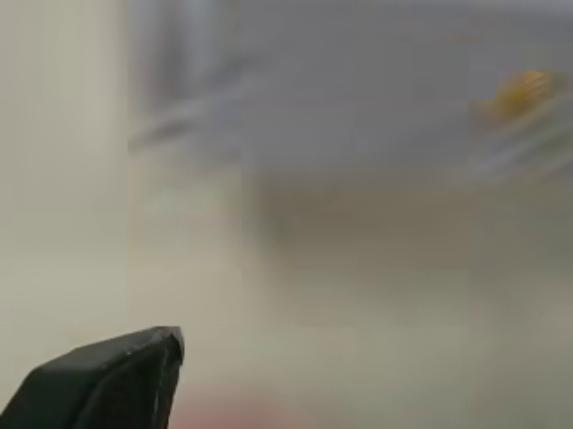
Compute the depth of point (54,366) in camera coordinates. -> Approximately 7.8 cm.
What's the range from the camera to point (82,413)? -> The camera is 6.9 cm from point (82,413).
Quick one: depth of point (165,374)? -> About 9.5 cm.
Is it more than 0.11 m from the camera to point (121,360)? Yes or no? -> no
